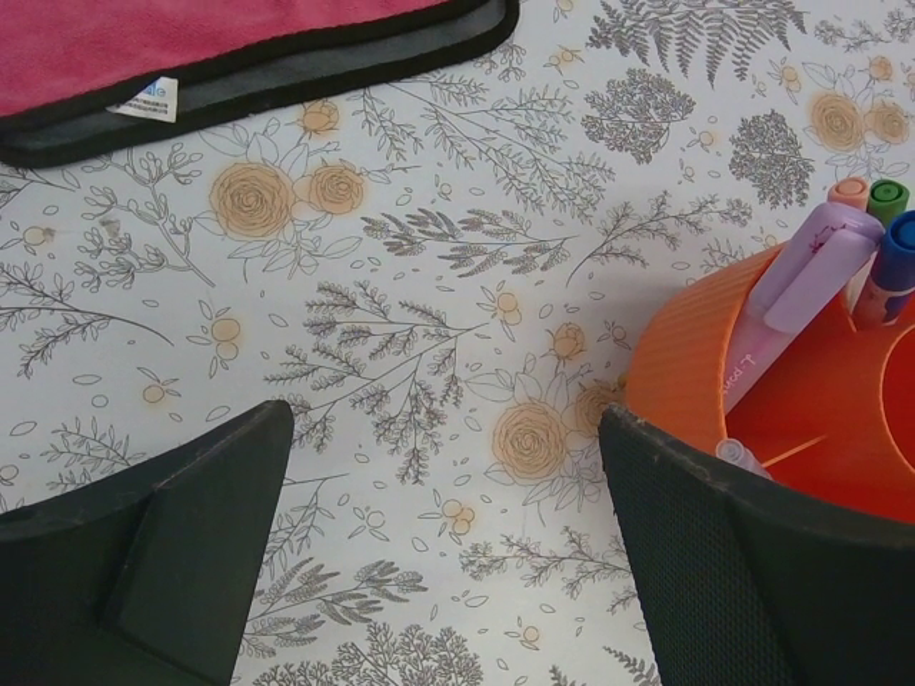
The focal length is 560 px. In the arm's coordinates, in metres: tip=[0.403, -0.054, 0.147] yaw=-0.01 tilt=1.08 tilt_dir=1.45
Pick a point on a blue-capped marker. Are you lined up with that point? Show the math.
Blue-capped marker: pixel (888, 289)
Where the gripper would land, going straight down: (387, 434)
Offset right in the image ≈ 0.159 m
Offset up in the image ≈ 0.048 m
Image right, in the arm's axes = (cos(yaw), sin(yaw)) = (cos(-0.01), sin(-0.01)) = (1.000, -0.010)
Image up, in the arm's axes = (-sin(yaw), cos(yaw)) = (0.010, 1.000)
Move = offset right × image right + offset up × image up = 0.159 × (1.000, -0.010) + 0.048 × (0.010, 1.000) = (0.159, 0.046) m
Target = tip + move = (0.403, -0.054) + (0.159, 0.046) = (0.562, -0.008) m
Length of the move = √(0.159² + 0.046²) = 0.166 m
Lined up (within 0.02 m)? 0.166 ≥ 0.02, so no
